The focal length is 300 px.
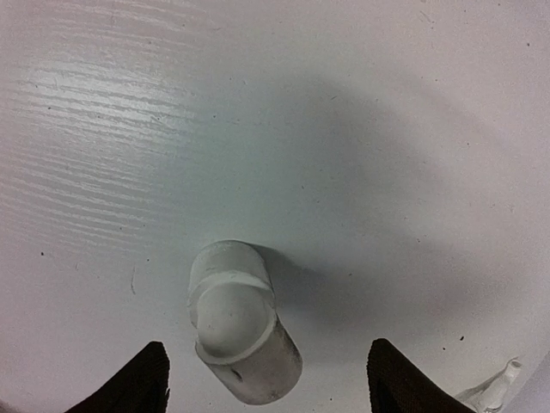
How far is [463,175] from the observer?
0.147m

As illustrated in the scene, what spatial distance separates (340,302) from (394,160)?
82 mm

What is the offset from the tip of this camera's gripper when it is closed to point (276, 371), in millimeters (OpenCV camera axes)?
(0, 8, 2)

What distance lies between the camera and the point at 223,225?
0.134 m

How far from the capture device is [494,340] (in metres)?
0.211

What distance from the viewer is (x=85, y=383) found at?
0.498 ft

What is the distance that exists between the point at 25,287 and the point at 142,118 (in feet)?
0.398

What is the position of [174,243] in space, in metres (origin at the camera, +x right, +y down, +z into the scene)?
(-0.044, 0.017, 0.133)

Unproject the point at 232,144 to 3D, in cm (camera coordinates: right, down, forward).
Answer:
(-1.6, -2.6, 12.4)

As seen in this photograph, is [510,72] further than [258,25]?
Yes

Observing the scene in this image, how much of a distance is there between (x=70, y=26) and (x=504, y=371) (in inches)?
19.06

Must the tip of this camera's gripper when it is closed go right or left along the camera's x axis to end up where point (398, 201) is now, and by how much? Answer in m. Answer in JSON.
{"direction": "right", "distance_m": 0.065}

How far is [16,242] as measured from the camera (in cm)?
11.8

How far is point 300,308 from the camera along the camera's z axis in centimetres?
15.4

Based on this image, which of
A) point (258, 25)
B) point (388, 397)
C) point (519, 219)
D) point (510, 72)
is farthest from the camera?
point (519, 219)

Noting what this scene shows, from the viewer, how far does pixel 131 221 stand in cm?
12.6

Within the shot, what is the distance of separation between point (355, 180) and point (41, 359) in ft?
0.748

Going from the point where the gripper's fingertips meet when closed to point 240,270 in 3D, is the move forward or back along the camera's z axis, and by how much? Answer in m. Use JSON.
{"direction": "forward", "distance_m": 0.020}

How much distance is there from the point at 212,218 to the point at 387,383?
0.097 m

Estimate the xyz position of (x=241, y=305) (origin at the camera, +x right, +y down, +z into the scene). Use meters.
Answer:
(-0.010, 0.035, 0.100)

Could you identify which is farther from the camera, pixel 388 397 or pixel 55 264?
pixel 55 264

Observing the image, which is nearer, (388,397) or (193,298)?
(388,397)

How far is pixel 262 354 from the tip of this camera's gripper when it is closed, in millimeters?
5

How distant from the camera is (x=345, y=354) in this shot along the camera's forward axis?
0.172 meters

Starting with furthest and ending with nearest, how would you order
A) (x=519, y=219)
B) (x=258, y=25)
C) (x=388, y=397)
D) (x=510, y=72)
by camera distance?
(x=519, y=219) → (x=510, y=72) → (x=258, y=25) → (x=388, y=397)

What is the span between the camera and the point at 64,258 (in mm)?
126

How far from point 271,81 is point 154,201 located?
7.3 centimetres
